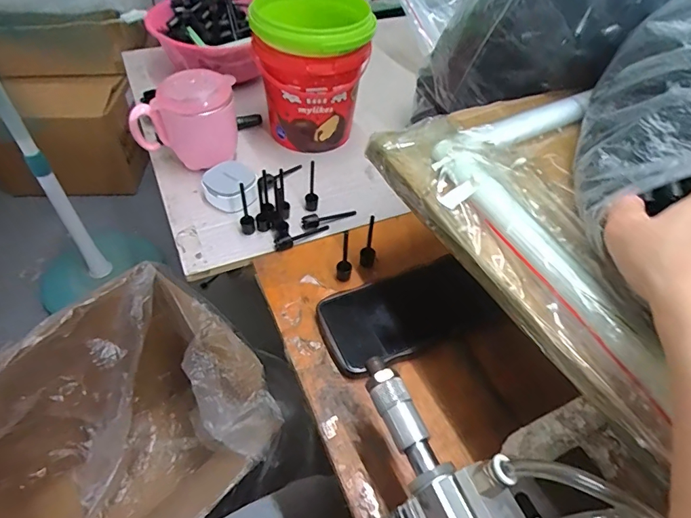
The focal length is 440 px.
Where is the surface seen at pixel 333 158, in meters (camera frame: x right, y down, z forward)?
(-0.014, -0.126, 0.547)

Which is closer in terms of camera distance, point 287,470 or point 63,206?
point 287,470

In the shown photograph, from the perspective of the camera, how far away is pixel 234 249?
1.454 ft

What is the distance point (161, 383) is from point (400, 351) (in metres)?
0.734

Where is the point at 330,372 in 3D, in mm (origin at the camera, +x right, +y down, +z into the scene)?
(-12, 94, 362)

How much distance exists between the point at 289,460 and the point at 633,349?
0.556m

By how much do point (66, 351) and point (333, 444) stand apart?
632mm

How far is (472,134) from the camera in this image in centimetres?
33.8

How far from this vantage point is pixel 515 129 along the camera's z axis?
34.5 cm

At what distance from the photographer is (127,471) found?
866mm

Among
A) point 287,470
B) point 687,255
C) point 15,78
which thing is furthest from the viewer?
point 15,78

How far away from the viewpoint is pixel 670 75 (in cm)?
28.8

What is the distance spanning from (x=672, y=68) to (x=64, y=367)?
907 mm

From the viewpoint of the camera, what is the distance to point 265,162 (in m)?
0.548

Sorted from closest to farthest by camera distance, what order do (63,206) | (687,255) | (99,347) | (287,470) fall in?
(687,255) < (287,470) < (99,347) < (63,206)

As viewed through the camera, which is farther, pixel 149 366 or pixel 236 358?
pixel 149 366

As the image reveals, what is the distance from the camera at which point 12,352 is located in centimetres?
63.7

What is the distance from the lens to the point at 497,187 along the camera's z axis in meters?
0.294

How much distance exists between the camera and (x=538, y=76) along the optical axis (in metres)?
0.414

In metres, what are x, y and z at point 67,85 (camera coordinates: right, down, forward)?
(-0.871, -0.543, 1.368)

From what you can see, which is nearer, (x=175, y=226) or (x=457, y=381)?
(x=457, y=381)

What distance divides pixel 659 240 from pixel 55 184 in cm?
116.0

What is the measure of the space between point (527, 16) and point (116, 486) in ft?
3.301
